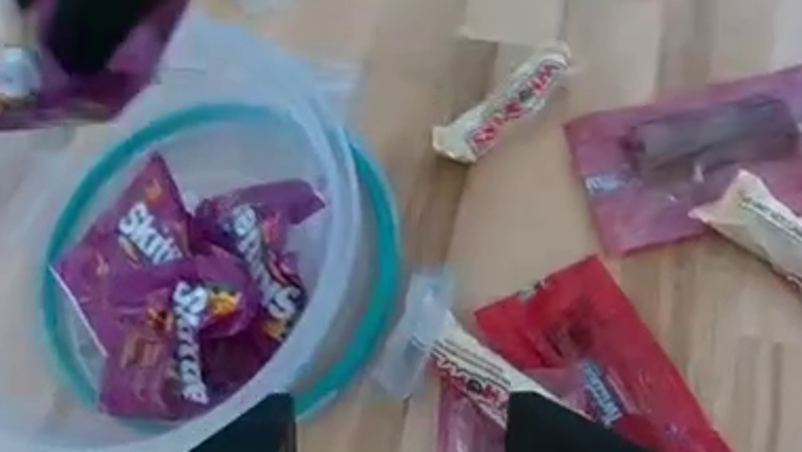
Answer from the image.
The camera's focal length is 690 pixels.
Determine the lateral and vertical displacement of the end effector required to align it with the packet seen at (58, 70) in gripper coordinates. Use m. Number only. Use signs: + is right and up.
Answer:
-0.089, 0.053
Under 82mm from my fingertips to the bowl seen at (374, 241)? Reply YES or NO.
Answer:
NO
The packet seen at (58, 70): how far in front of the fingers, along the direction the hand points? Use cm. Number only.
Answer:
9.8
